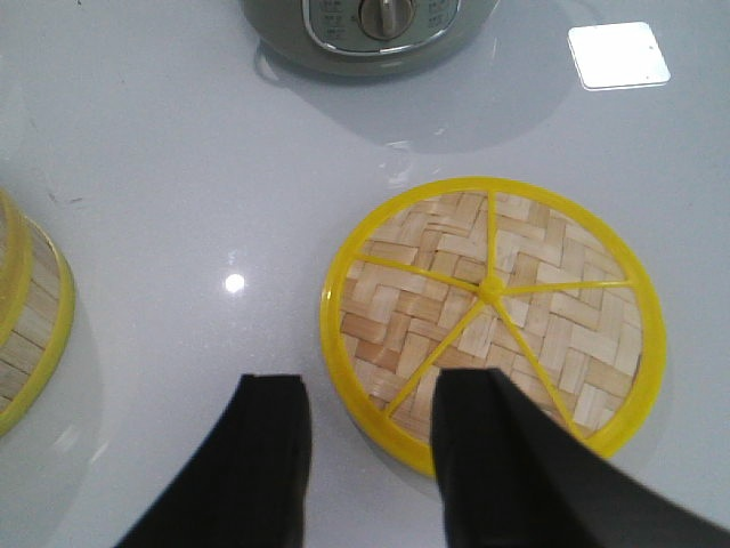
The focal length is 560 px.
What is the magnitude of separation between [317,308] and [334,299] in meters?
0.025

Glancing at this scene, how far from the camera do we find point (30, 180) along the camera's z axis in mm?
476

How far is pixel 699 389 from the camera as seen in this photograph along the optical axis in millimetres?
357

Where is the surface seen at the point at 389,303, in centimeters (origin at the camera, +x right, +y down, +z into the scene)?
(1.8, 2.8, 36.6)

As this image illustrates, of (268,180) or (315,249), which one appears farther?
(268,180)

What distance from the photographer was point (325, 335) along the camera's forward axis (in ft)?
1.216

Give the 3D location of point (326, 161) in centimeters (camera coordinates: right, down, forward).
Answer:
(-2.9, -8.3, 46.8)

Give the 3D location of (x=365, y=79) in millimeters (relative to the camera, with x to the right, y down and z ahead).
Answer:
(4, -165, 513)

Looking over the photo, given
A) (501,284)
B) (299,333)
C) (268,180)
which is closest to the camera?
(501,284)

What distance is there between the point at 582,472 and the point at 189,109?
1.629 feet

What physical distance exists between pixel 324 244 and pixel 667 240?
0.251 m

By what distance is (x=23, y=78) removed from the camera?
1.777 ft

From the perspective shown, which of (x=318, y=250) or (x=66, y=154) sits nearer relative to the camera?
(x=318, y=250)

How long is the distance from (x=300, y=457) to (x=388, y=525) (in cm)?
26.3

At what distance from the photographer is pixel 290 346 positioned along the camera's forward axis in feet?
1.271

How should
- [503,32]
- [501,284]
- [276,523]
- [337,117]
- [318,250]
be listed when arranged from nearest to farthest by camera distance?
[276,523]
[501,284]
[318,250]
[337,117]
[503,32]

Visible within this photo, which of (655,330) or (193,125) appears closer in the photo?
(655,330)

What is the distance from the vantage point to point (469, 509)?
80 mm

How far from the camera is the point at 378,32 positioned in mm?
433

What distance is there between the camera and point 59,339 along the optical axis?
38.9cm

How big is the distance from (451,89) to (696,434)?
1.067 feet

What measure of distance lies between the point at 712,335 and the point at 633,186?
125 millimetres

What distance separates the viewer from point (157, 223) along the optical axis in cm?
44.6
